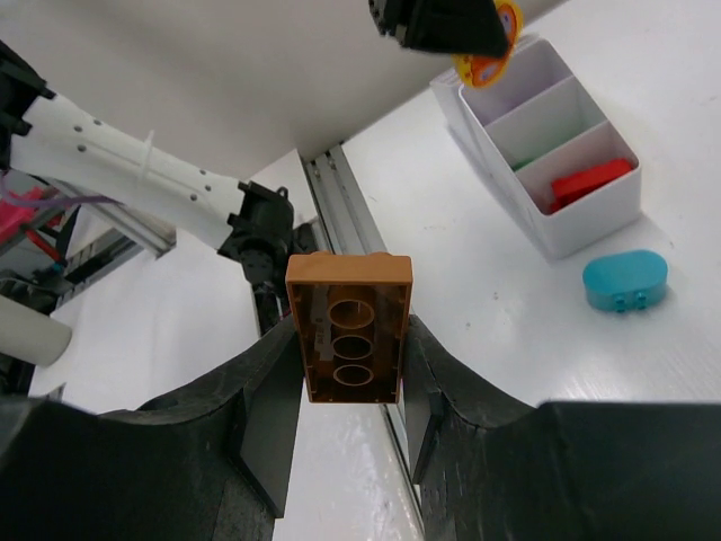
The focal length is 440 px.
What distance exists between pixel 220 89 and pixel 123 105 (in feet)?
0.466

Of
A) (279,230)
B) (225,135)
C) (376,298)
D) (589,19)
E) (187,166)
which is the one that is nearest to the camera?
(376,298)

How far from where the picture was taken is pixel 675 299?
0.365 metres

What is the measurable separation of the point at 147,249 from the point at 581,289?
2.311 feet

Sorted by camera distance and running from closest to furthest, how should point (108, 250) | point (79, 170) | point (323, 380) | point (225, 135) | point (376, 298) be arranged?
1. point (376, 298)
2. point (323, 380)
3. point (79, 170)
4. point (225, 135)
5. point (108, 250)

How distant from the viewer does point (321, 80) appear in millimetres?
699

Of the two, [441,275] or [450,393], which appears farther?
[441,275]

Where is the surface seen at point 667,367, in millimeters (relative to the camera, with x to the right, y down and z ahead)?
(232, 79, 341)

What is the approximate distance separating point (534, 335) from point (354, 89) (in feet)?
1.663

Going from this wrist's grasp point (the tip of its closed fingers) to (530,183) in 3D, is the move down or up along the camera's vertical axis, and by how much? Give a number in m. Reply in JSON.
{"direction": "up", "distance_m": 0.097}

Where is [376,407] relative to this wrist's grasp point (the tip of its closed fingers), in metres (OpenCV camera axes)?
(0.012, 0.119, 0.285)

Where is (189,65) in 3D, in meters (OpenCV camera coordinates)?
(-0.262, -0.292, 0.635)

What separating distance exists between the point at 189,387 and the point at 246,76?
2.220 feet

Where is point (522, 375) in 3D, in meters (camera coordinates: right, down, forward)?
(0.135, 0.096, 0.391)

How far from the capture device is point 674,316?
0.359m

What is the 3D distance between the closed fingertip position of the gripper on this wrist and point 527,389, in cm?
28.7

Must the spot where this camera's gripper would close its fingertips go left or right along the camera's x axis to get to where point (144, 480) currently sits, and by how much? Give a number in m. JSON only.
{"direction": "left", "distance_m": 0.020}

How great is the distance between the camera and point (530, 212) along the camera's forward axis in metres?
0.416

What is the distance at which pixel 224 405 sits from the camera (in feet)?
0.238

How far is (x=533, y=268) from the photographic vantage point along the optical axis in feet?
1.447

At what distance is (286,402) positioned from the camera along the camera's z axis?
0.371 feet

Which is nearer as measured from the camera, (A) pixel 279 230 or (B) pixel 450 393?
(B) pixel 450 393

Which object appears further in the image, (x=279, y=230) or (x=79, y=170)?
(x=279, y=230)

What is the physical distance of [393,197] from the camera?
595 mm

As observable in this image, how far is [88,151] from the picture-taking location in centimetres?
38.9

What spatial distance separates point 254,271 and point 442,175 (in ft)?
0.879

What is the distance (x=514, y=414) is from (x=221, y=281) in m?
0.649
